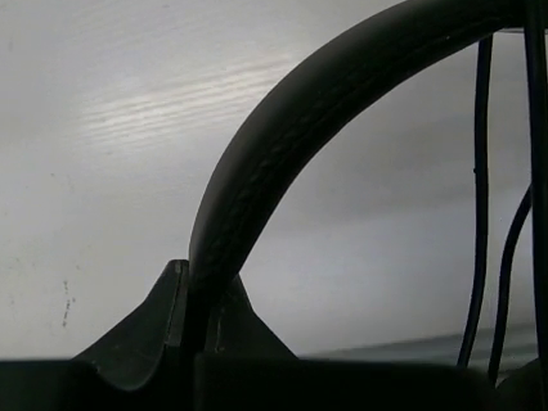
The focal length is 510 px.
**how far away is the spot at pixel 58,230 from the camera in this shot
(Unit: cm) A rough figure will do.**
Approximately 38 centimetres.

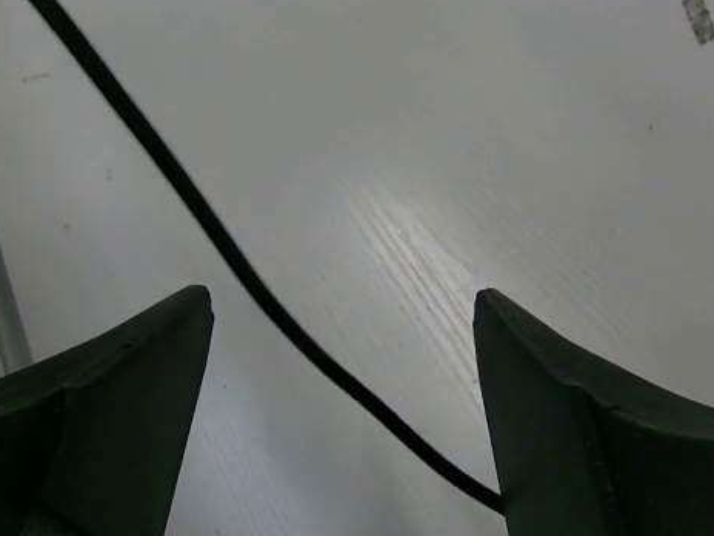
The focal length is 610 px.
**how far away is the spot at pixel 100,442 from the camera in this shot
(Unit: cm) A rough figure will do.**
Approximately 9 centimetres.

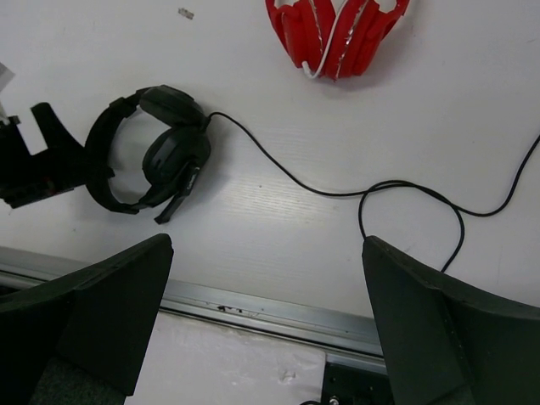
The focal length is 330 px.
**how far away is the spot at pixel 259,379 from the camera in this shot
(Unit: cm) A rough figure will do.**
Approximately 40 centimetres.

